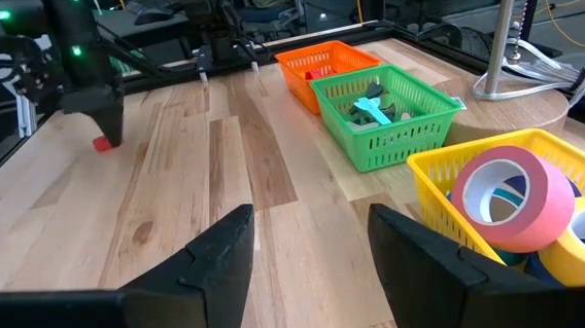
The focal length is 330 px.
<question>How far off is the tape roll at (519, 234) from the hand's fingertips?</question>
<answer>13.9 centimeters</answer>
<question>How far forward is the yellow basket at (437, 165), measured from the fingertips along where the gripper points?</question>
<answer>14.9 centimeters</answer>
<question>is the yellow basket at (437, 165) left of the jaws
Yes or no?</question>
<answer>no</answer>
